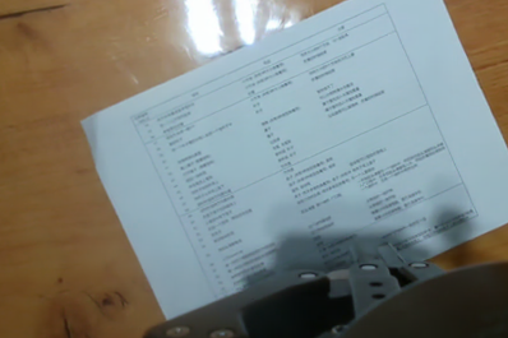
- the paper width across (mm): 182
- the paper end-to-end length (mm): 299
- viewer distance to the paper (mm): 454
